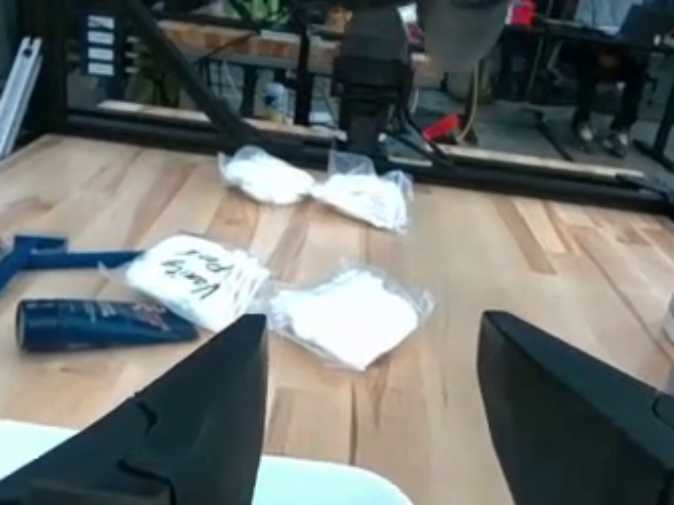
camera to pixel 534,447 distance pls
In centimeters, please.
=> 8.7 centimeters
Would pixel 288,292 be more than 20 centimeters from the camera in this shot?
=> Yes
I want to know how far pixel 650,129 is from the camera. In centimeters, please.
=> 460.1 centimeters
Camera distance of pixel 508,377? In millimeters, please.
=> 95 millimeters
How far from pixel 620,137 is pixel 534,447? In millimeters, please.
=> 5006 millimeters
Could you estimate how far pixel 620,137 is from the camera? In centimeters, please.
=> 461.7 centimeters
